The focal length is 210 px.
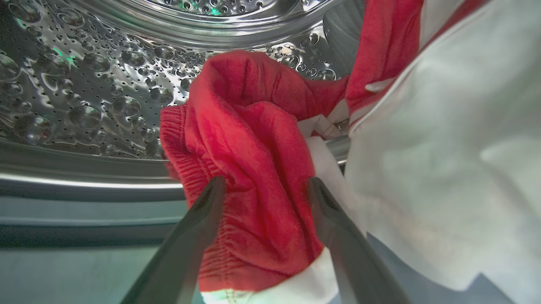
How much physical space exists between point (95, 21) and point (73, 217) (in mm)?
277

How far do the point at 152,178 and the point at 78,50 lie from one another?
21.8 cm

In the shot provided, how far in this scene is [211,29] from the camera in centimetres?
29.1

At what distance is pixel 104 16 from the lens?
24.7 centimetres

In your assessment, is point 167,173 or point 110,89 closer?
point 167,173

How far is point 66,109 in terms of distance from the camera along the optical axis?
7.44 inches

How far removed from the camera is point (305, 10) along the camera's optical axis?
27.2cm

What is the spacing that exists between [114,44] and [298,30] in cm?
23.7

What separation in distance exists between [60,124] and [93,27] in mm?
143

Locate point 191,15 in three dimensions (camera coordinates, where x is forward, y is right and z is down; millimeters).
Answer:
(281, -112, -207)

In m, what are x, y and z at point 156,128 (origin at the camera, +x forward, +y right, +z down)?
(0.228, -0.128, -0.038)

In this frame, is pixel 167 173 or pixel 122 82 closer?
pixel 167 173

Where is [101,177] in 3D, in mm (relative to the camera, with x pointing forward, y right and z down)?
(108, -92, 8)

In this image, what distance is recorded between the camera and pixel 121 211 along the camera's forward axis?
0.107 metres

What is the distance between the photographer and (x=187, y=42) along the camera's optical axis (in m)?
0.287

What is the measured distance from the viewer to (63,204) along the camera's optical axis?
9.4 centimetres

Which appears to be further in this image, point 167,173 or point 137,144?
point 137,144

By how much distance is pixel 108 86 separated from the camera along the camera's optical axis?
22.4 centimetres

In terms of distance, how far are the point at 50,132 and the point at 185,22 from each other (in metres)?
0.218

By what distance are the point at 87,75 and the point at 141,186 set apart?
193mm

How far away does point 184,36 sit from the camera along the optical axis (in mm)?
287
